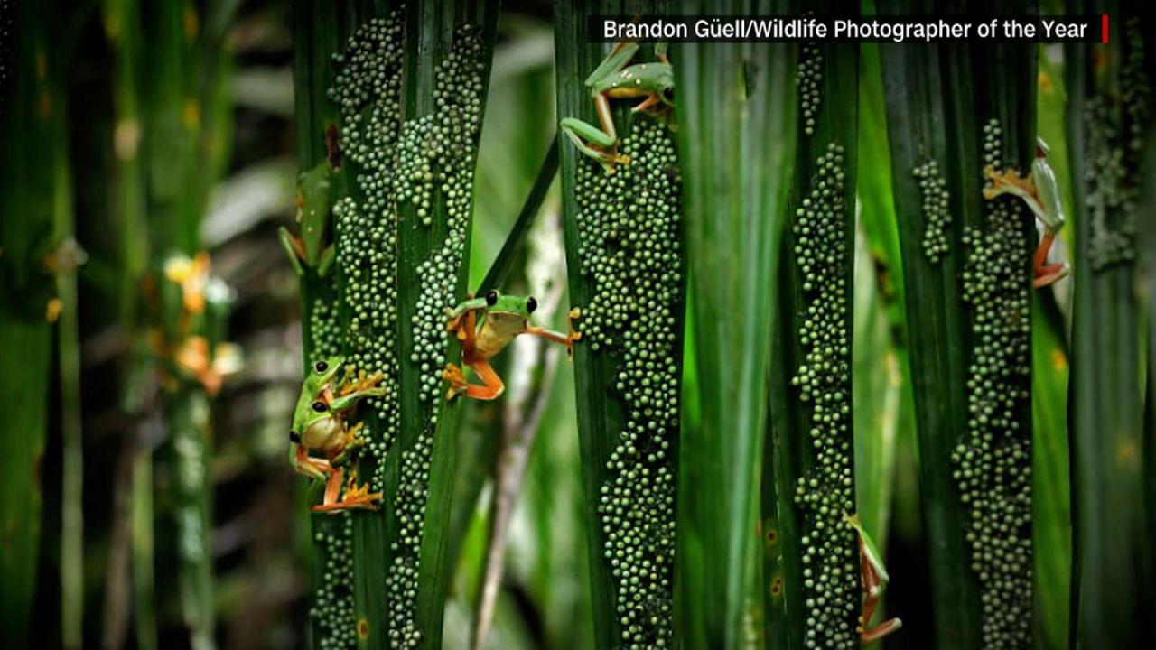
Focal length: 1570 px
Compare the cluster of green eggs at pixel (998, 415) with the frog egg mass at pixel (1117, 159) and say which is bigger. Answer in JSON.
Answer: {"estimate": "cluster of green eggs"}
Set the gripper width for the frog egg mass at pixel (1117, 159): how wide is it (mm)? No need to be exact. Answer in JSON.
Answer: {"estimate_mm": 17}
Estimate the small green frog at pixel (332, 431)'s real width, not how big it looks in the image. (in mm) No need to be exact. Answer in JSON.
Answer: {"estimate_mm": 23}
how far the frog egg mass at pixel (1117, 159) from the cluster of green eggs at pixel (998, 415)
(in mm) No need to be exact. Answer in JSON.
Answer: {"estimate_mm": 88}
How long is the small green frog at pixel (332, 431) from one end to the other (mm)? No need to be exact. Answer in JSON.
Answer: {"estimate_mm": 50}
